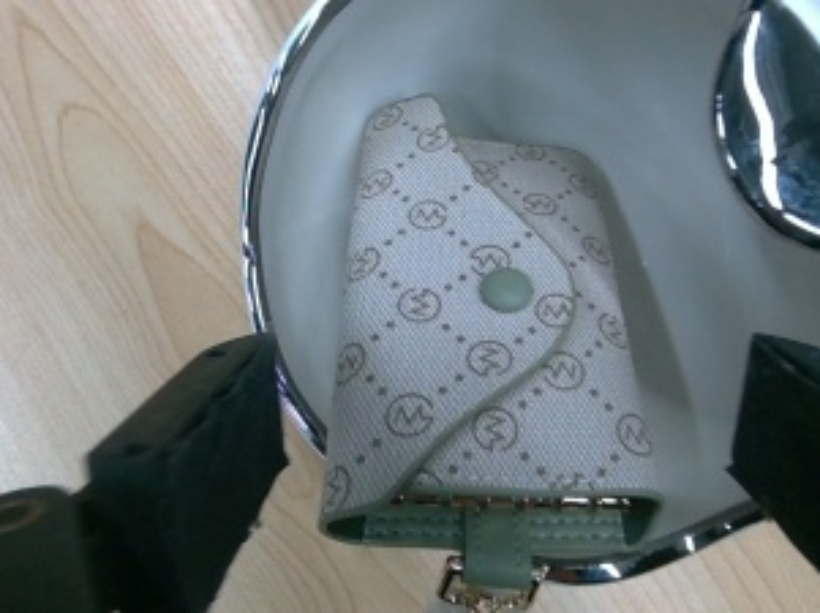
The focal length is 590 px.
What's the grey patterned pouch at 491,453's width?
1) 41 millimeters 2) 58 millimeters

2

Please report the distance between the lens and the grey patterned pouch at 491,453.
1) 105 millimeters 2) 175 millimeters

1

